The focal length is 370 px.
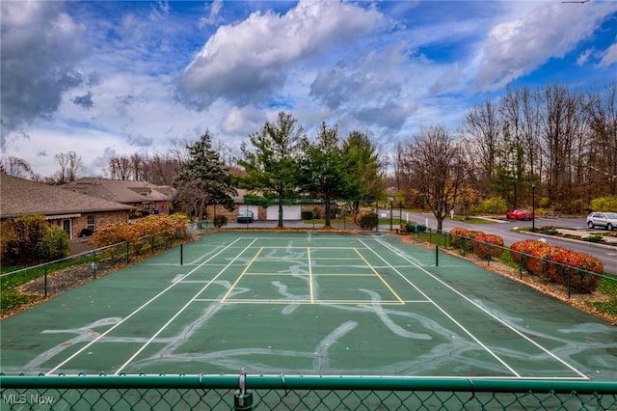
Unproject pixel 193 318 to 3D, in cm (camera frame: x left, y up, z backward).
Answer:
(347, -341, -1120)

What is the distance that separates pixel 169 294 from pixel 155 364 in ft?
19.8

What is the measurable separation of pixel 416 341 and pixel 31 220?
66.4 feet

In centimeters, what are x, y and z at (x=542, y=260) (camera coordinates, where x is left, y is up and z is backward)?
(-997, -236, -1587)

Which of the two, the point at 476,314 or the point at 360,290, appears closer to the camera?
the point at 476,314

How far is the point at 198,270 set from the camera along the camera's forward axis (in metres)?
18.3

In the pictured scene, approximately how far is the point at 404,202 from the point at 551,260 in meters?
54.4

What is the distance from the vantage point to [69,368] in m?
7.97

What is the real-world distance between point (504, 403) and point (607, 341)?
4.91 meters

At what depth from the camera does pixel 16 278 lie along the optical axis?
1652cm

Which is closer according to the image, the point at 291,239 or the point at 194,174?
the point at 291,239

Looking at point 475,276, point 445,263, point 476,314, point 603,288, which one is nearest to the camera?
point 476,314

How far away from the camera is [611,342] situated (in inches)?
377

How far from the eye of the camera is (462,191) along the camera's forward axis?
1617 inches

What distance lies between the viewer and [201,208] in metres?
41.2

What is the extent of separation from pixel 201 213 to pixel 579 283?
35.3 m

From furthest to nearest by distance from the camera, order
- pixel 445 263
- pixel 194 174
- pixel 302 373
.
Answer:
pixel 194 174 → pixel 445 263 → pixel 302 373

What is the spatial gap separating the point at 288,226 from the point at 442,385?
131ft

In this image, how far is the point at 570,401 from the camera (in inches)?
276

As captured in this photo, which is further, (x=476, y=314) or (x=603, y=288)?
(x=603, y=288)

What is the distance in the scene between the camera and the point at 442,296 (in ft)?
45.4

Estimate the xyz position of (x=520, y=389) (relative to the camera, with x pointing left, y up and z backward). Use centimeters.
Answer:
(-123, -107, -216)

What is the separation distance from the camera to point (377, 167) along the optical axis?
181 ft
